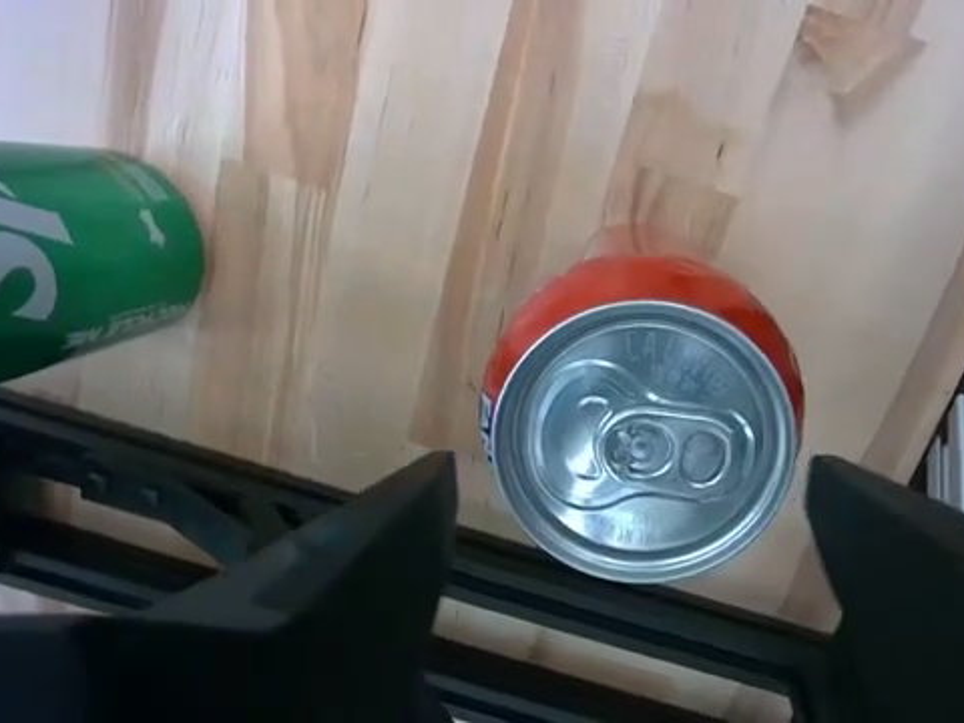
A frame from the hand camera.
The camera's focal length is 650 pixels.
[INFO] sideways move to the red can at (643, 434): 0.1 in right
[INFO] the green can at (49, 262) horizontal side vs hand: left
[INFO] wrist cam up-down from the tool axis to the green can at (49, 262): 0.9 in up
